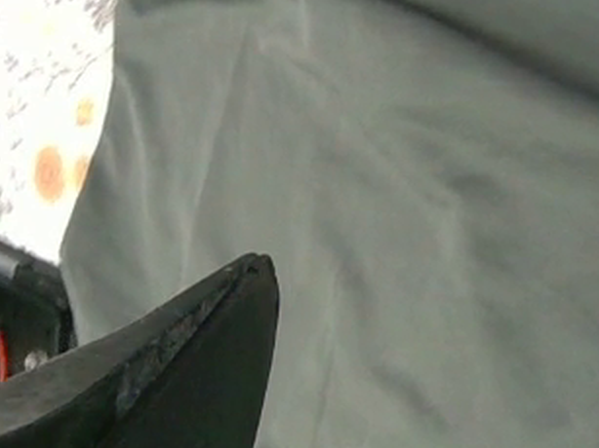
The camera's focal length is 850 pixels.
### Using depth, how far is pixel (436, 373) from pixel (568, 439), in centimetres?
Straight line: 6.5 centimeters.

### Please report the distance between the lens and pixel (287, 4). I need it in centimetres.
The camera is 39.7 centimeters from pixel (287, 4).

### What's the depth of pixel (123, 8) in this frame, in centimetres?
Roughly 49.0 centimeters from the viewpoint.

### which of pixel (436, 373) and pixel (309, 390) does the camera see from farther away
Pixel (309, 390) sits farther back.

